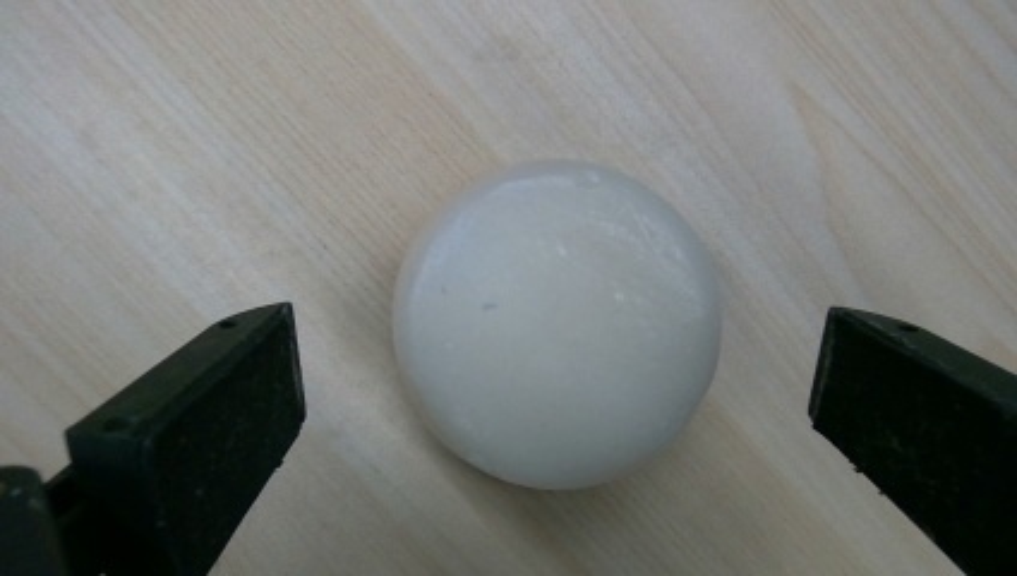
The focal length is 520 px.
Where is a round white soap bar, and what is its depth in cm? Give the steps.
Position in the image: (555, 315)
Edges: (418, 406), (700, 242)
Apparent size = sqrt((700 - 418)^2 + (406 - 242)^2) = 326 px
Physical size: about 6.3 cm
Depth = focal length * physical size / apparent size = 520 * 6.3 / 326 = 10.0 cm
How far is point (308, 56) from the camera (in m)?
0.128
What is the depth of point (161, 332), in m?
0.128
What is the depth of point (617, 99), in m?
0.133
